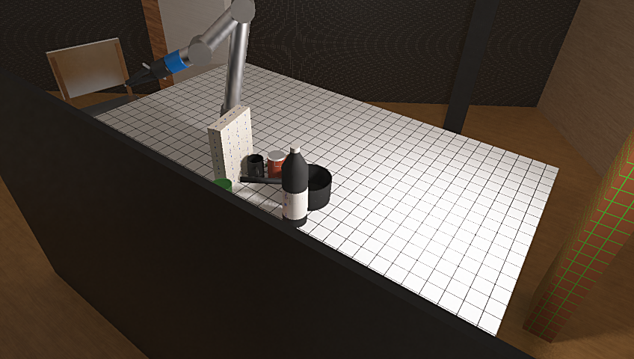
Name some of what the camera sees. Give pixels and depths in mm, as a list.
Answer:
- box (231, 143): 1454 mm
- can (275, 163): 1520 mm
- bottle (294, 188): 1273 mm
- mug (255, 165): 1533 mm

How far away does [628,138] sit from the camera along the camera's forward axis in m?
1.487

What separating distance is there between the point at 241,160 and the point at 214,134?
0.674 ft

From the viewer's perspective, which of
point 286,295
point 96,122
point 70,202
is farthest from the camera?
point 70,202

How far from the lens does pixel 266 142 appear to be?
1811 mm

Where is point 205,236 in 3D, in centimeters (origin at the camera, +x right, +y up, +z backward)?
(-22.4, -11.5, -79.8)

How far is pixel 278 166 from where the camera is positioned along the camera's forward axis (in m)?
1.531

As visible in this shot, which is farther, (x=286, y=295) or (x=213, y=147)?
(x=213, y=147)

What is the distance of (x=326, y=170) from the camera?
1.506m

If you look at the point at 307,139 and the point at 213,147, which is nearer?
the point at 213,147

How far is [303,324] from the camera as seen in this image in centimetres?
73.6

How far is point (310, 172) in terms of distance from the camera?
154.8cm

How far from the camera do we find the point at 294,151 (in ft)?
4.007

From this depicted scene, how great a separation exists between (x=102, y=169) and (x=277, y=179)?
611 mm

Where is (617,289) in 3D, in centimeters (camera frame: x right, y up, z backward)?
(163.1, -59.5, -215.1)

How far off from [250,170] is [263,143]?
0.279 metres

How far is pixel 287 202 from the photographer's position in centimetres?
131.8

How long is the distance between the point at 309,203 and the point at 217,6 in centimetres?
153.7
